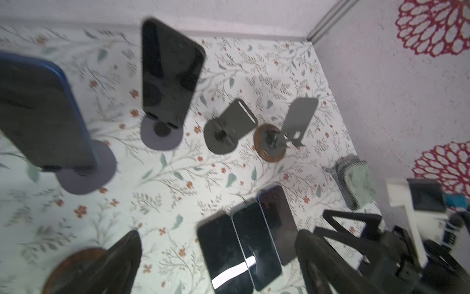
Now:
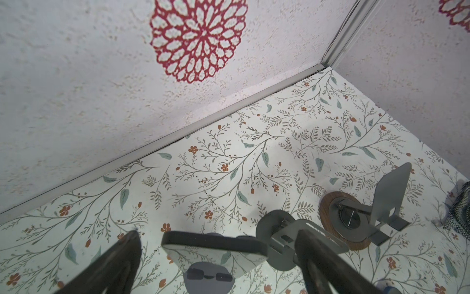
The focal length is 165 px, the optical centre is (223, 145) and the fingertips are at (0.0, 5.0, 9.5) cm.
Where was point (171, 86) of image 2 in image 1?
out of view
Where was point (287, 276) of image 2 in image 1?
[216, 157]
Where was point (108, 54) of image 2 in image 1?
out of view
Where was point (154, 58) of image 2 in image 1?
out of view
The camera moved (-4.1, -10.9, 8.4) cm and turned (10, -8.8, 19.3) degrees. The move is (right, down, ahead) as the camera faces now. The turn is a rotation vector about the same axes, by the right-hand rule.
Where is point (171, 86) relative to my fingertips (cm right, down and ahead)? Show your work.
Same point in image 1: out of view, so can't triangulate
Estimated depth ≈ 28.6 cm
Right of the camera ≈ -9.1 cm
Down from the camera ≈ -9.6 cm
Offset = (right, down, depth) - fingertips = (-9.1, -9.6, 28.6) - (0.0, 5.0, 9.5) = (-9.1, -14.6, 19.1) cm
If I closed now, would that point be between the fingertips? no
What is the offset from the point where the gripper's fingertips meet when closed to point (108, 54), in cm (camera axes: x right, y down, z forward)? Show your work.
Same point in image 1: out of view, so can't triangulate
Estimated depth ≈ 19.9 cm
Right of the camera ≈ -13.9 cm
Down from the camera ≈ -10.3 cm
Offset = (right, down, depth) - fingertips = (-13.9, -10.3, 19.9) - (0.0, 5.0, 9.5) = (-13.9, -15.3, 10.4) cm
If I closed now, would that point be between the fingertips? no
